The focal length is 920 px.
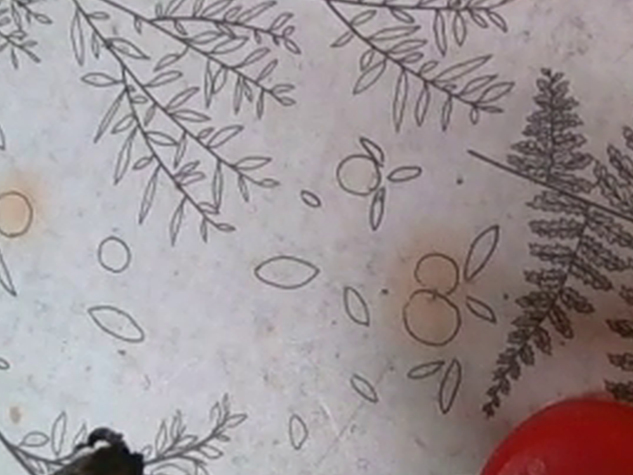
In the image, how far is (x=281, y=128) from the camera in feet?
0.478

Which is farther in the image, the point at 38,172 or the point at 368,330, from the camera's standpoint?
the point at 38,172

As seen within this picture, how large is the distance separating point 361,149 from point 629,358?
0.050m

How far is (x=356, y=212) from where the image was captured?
139mm

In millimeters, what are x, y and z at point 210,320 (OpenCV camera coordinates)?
(-16, 13, 150)

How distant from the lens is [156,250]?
155mm

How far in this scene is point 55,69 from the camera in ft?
0.545

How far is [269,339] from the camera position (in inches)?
5.73

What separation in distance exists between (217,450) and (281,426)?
0.012 m

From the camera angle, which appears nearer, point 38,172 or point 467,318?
point 467,318

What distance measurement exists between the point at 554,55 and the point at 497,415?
5.2 cm

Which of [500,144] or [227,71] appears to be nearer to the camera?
[500,144]

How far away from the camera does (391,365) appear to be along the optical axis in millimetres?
136

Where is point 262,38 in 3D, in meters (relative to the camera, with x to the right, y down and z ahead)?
(-0.008, -0.032, 0.148)

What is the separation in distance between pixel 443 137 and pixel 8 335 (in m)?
0.084

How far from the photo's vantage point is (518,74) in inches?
5.05

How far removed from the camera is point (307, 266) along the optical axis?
0.469 ft

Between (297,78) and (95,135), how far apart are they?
3.8 cm

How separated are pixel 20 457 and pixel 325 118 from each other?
0.078m

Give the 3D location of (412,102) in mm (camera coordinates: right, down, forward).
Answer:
(14, -20, 136)

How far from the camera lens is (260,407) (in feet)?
0.479
